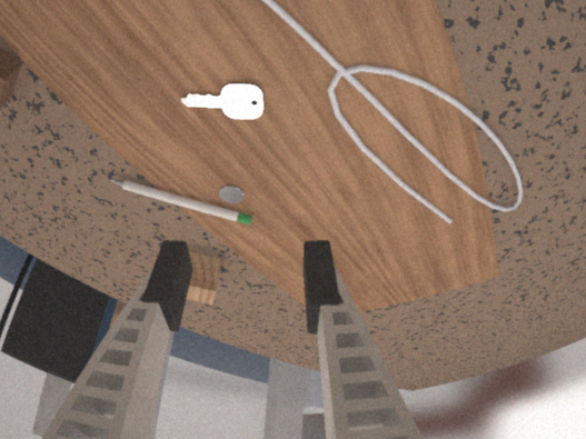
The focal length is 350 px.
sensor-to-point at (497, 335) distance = 52 cm.
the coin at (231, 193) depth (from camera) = 25 cm.
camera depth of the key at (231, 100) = 18 cm.
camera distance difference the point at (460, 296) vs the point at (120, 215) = 10 cm.
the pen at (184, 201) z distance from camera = 25 cm.
